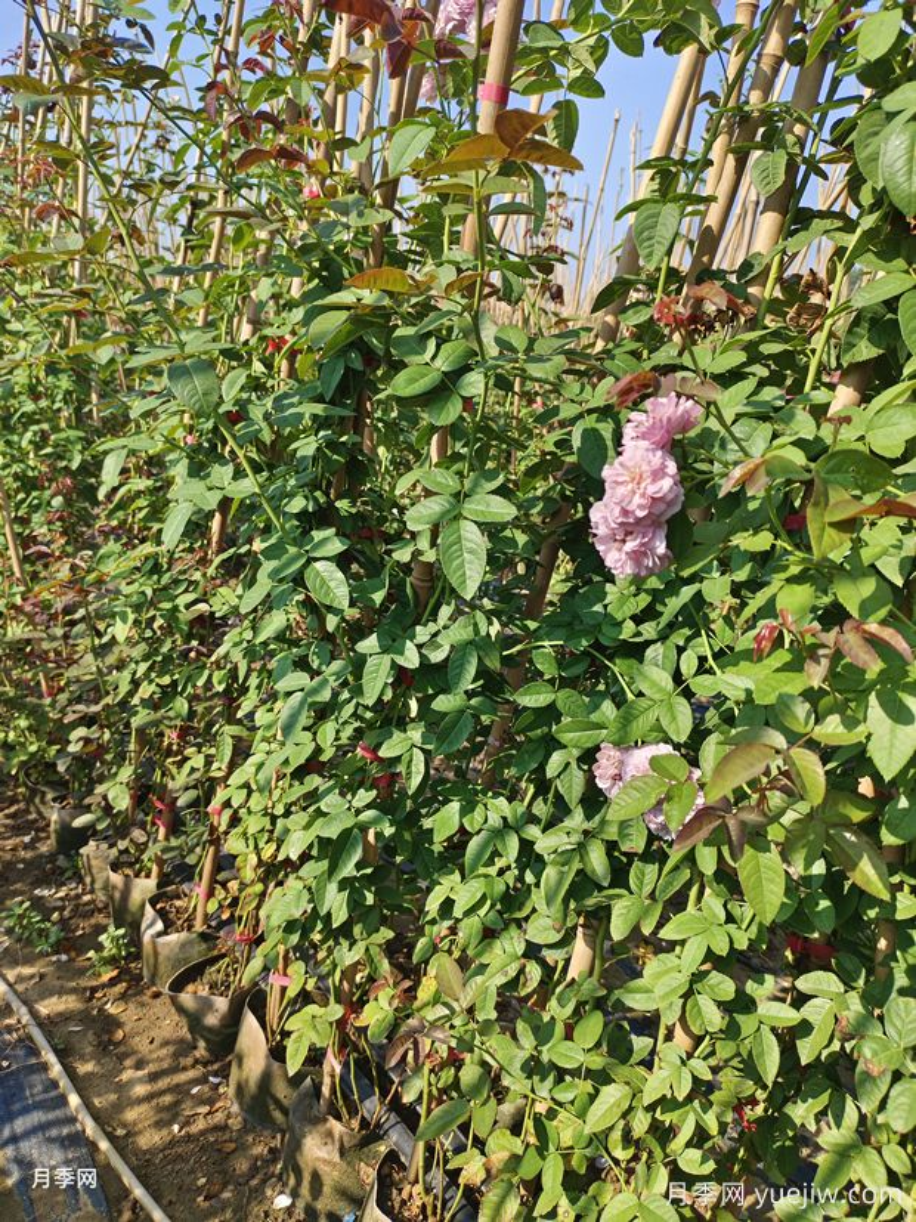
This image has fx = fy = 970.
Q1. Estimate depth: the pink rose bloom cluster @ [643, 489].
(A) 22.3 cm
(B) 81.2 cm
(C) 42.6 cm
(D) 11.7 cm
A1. B

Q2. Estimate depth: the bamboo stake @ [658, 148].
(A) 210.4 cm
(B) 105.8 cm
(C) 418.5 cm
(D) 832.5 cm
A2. B

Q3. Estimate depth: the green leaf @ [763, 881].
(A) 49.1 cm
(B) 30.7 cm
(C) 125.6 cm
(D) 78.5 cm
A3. D

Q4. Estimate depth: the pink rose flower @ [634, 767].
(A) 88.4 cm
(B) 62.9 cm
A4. A

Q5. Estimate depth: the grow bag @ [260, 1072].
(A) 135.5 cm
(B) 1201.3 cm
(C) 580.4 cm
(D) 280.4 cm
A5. A

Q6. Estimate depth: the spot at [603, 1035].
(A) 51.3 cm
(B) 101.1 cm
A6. B

